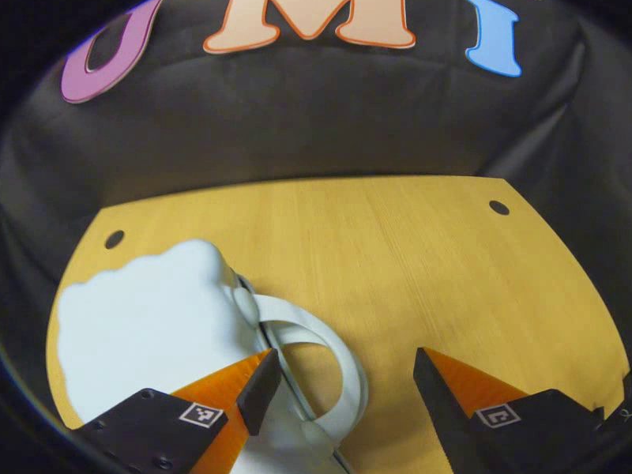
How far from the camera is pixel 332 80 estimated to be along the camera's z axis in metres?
0.338

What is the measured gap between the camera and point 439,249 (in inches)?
13.86

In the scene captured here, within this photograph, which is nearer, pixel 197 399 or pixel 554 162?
pixel 197 399

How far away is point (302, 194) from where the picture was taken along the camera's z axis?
0.467 metres

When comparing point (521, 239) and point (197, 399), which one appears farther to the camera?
point (521, 239)

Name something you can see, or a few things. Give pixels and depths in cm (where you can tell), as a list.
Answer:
- black cloth wall (318, 121): 39.7 cm
- wooden table (445, 279): 30.9 cm
- suitcase (160, 335)

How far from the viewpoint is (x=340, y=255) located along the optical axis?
0.352m

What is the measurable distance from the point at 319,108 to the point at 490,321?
44.9 centimetres

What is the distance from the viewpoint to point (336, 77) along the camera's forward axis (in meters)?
0.333

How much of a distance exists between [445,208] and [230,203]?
1.340 feet

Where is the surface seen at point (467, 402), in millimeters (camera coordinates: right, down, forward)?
(56, 73, 65)

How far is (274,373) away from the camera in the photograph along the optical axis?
0.405 feet

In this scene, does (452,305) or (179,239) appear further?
(179,239)

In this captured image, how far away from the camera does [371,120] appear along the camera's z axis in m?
0.401

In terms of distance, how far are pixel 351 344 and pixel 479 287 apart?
0.669ft

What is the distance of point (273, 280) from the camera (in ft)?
1.060

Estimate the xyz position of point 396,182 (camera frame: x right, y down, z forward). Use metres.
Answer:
(0.163, -0.132, 0.494)

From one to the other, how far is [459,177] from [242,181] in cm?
48.8
